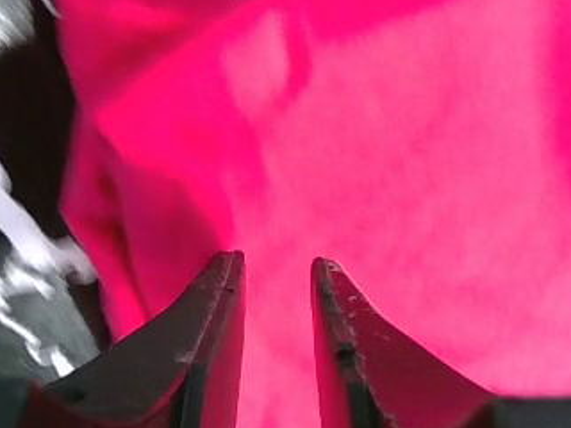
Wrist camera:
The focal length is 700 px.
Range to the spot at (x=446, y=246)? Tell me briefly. Its depth is about 21.4cm.
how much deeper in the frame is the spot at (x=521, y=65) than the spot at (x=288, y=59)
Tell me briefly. Roughly 6.0cm farther from the camera.
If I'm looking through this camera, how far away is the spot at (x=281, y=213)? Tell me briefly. Estimated at 16.8cm.
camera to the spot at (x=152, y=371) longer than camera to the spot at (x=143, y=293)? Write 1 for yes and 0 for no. 0
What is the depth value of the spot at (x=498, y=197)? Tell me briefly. 22.2cm or so.
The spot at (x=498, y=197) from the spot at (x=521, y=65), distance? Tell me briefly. I'd say 4.2cm.
